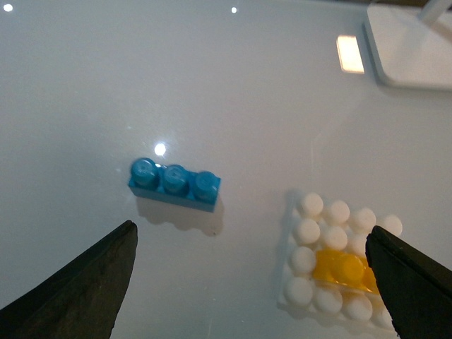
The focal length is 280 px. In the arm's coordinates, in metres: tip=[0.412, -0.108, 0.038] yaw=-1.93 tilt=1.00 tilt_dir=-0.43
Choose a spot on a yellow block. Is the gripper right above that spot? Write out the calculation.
Yellow block: at (339, 268)
Spot straight below the gripper: (205, 286)
Error right in the picture ≈ 0.124 m
Error up in the picture ≈ 0.014 m
Picture right, in the arm's axes = (cos(yaw), sin(yaw)) = (cos(-1.93), sin(-1.93)) = (-0.352, -0.936)
Picture up, in the arm's axes = (-sin(yaw), cos(yaw)) = (0.936, -0.352)
Move = error right * picture right + error up * picture up = 0.124 * (-0.352, -0.936) + 0.014 * (0.936, -0.352) = (-0.031, -0.121) m
Goal = tip + move = (0.412, -0.108) + (-0.031, -0.121) = (0.381, -0.229) m
Length of the move = sqrt((-0.031)^2 + (-0.121)^2) = 0.125 m
Lined up (within 0.02 m)? 0.125 >= 0.02, so no
